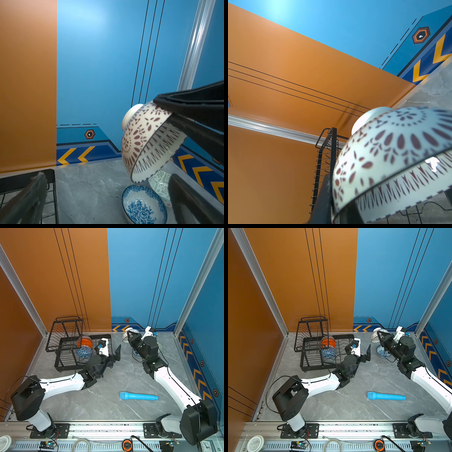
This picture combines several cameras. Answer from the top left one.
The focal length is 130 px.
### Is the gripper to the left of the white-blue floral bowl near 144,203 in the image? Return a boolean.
True

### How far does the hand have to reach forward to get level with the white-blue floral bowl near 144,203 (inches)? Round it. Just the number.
6

